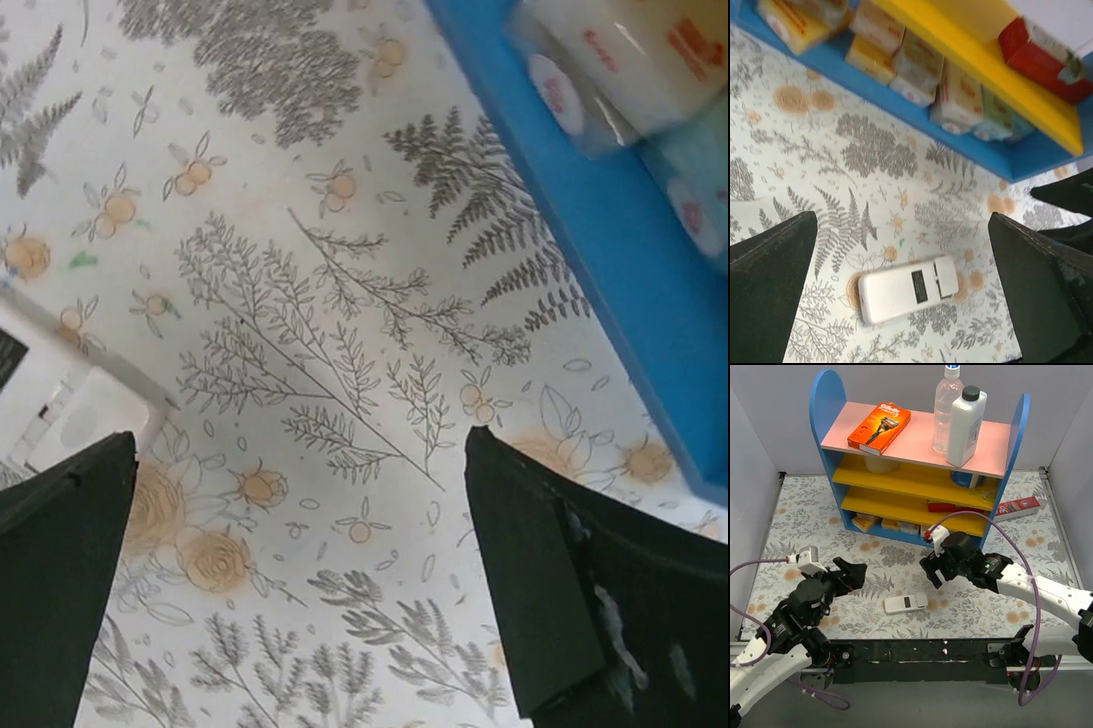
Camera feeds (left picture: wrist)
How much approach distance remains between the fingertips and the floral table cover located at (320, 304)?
~0.10 metres

